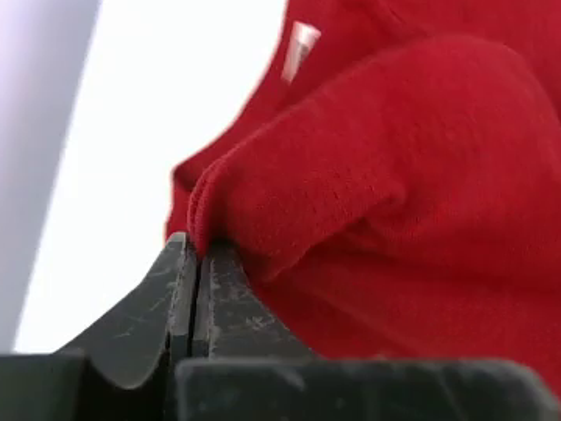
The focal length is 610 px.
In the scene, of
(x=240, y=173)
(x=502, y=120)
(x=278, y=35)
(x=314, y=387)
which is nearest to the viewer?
(x=314, y=387)

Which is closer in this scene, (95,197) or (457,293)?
(457,293)

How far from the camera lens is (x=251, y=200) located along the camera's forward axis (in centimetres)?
14.3

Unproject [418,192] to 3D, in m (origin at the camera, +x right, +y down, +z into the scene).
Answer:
(0.037, -0.005, 0.170)

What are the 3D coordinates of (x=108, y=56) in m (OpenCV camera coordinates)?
(-0.081, -0.072, 0.278)

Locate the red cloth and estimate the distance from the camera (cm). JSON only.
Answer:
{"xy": [477, 191], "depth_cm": 17.3}

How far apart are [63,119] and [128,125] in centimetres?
5.0

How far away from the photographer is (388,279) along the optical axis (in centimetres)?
18.4

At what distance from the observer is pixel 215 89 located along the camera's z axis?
258mm

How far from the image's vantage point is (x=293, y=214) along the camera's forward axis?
0.147 meters

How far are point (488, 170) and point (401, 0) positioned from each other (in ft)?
0.247

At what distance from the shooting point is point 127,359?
0.076 m

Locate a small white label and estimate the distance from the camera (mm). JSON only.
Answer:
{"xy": [301, 50], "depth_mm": 227}

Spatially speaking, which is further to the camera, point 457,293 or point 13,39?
point 13,39

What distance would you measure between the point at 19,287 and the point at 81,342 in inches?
10.20

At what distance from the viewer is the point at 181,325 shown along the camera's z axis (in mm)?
91

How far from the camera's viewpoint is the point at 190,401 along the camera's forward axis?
3.4 centimetres

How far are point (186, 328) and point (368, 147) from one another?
86mm

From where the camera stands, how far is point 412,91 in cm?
16.7
